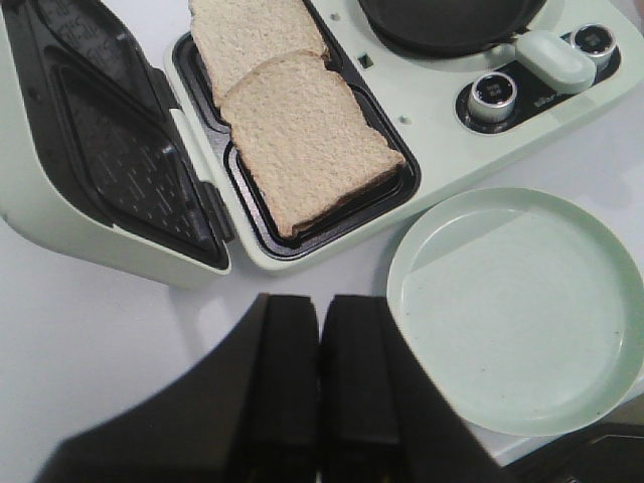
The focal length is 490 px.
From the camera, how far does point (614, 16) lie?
39.8cm

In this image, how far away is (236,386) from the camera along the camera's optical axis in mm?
78

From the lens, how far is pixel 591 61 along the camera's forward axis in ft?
1.108

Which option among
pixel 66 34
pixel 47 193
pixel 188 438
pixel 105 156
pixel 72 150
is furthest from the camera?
pixel 66 34

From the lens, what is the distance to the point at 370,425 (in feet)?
0.240

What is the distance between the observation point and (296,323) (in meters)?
0.101

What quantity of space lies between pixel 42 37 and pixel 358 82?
0.770 feet

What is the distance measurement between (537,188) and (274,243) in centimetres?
22.5

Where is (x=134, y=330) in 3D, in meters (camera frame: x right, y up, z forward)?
(-0.163, -0.096, 0.428)

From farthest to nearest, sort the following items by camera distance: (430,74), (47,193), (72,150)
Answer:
(430,74) > (72,150) > (47,193)

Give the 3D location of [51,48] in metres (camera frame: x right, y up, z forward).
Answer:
(-0.149, 0.094, 0.274)

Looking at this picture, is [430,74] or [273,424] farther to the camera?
[430,74]

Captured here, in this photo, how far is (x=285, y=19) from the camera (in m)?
0.440

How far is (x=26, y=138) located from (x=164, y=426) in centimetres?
18.2

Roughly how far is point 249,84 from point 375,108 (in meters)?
0.106

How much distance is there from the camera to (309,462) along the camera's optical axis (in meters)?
0.070

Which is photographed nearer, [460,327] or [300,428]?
[300,428]

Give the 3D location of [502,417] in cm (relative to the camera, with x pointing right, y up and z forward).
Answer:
(12.7, -13.9, 35.0)

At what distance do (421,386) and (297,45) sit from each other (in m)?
0.390

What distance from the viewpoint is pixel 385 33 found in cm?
41.8

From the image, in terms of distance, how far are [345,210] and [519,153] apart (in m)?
0.141

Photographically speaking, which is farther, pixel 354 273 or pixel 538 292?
pixel 354 273

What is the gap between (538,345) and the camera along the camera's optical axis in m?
0.365
